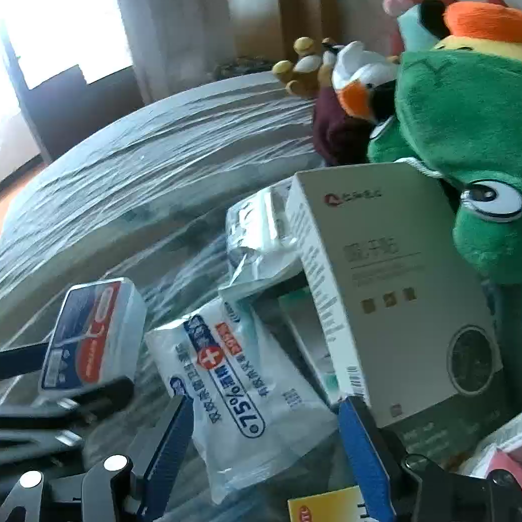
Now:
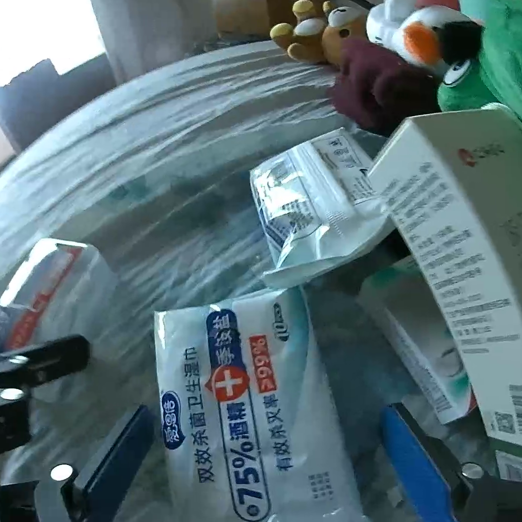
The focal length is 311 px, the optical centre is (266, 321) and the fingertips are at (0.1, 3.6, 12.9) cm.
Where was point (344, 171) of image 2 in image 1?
[286, 213]
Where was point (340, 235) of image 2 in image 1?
[269, 263]
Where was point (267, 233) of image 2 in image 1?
[228, 258]
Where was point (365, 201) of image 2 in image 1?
[289, 238]
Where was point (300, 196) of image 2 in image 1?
[251, 233]
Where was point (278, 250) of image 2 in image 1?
[233, 271]
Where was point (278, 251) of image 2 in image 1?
[233, 272]
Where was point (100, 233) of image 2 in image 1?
[112, 248]
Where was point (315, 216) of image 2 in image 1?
[256, 249]
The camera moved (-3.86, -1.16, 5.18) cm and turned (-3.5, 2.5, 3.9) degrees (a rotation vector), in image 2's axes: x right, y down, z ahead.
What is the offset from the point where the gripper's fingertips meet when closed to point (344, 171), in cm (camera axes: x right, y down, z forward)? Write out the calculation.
Same point in image 1: (286, 213)
Lens distortion: too large to triangulate
Depth by eye ~ 12.9 cm
Right of the camera ~ 3.6 cm
Down from the camera ~ -6.9 cm
Offset = (right, down, depth) - fingertips = (3.6, -6.9, 12.9) - (0.1, 3.6, 12.9) = (3.5, -10.5, 0.0) cm
If I closed now, would that point be between the fingertips? no
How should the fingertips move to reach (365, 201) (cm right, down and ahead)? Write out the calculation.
Same point in image 1: (289, 238)
Lens distortion: too large to triangulate
Depth by eye ~ 11.2 cm
Right of the camera ~ 3.9 cm
Down from the camera ~ -4.7 cm
Offset = (right, down, depth) - fingertips = (3.9, -4.7, 11.2) - (0.1, 3.6, 12.9) = (3.8, -8.3, -1.7) cm
If I closed now, would that point be between the fingertips? no
